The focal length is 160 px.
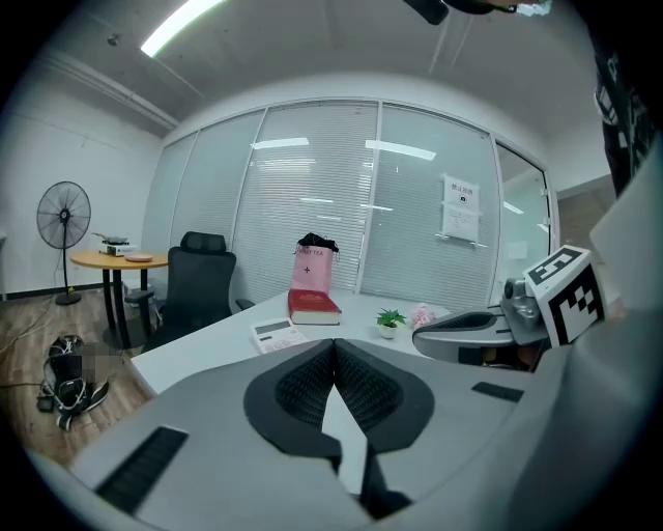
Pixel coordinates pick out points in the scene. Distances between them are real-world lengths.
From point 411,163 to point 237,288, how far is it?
1831mm

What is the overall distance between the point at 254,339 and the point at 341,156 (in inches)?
52.95

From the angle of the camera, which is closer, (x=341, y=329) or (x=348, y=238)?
(x=341, y=329)

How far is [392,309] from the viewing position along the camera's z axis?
833 millimetres

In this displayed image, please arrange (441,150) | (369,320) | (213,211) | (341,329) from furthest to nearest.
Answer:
(213,211) → (441,150) → (369,320) → (341,329)

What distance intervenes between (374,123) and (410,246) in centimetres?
110.6

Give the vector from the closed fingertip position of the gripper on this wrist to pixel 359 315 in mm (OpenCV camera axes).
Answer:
(118, 170, 570)

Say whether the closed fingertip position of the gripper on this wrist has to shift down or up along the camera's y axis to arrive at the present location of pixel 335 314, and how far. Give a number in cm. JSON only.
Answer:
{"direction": "down", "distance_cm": 12.1}

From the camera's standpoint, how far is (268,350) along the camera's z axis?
309 millimetres

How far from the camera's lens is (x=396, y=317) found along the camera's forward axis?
0.50 meters

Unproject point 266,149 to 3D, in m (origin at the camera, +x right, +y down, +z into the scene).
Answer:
(-0.611, -1.092, 1.212)

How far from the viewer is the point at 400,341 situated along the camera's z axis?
475 mm

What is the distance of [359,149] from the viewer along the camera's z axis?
1089 millimetres

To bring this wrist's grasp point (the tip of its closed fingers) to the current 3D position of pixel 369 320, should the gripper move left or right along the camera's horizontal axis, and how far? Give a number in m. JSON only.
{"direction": "right", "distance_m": 0.150}

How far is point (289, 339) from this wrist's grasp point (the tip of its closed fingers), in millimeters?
308

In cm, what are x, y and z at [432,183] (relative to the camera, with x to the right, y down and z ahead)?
(78.8, -65.3, 102.4)

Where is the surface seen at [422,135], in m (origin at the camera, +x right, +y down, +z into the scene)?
(0.778, -1.131, 1.009)

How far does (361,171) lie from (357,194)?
19.6 cm

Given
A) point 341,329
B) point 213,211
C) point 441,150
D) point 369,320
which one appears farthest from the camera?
point 213,211

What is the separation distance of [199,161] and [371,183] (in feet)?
6.72

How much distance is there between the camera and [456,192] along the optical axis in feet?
3.25

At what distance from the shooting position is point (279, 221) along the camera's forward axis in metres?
1.21

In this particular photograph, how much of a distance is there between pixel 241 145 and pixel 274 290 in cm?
152.0

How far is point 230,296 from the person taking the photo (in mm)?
1316

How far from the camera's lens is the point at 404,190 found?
41.79 inches

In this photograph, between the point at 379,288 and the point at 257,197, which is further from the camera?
the point at 257,197

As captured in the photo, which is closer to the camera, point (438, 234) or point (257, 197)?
point (438, 234)
